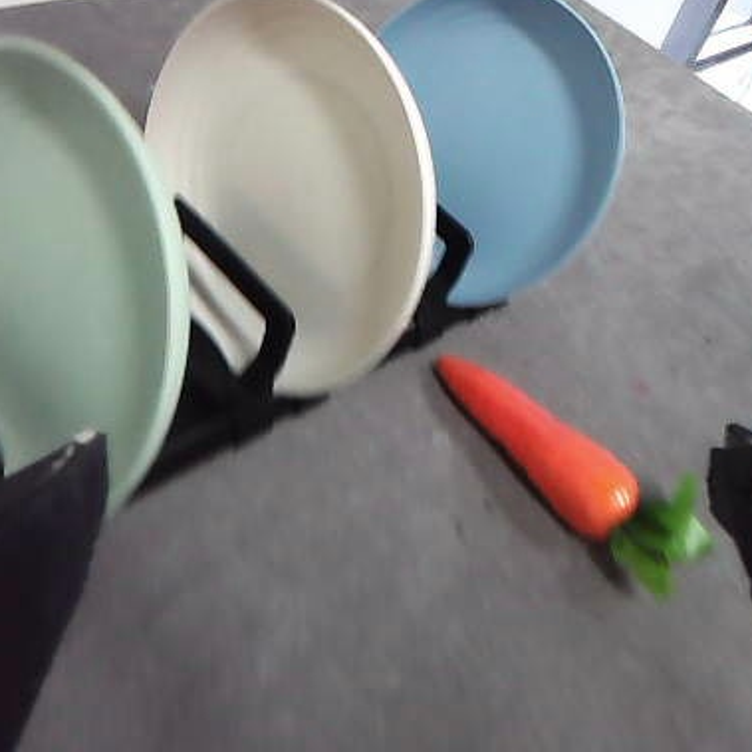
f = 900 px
Prompt: how much further forward from the jaw tips to the carrot at pixel (649, 534)
Response: Roughly 27.7 centimetres ahead of the tips.

Prompt: Fingertips to the green plate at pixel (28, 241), what's the distance?
Response: 32.9 centimetres in a straight line.

Prompt: Up-down offset from the TCP line to the carrot at pixel (649, 534), per the wrist camera?
Response: Target offset 21.7 centimetres down.

Prompt: What's the lateral misalignment of the carrot at pixel (649, 534) relative to the jaws?
Response: Approximately 12.1 centimetres right.

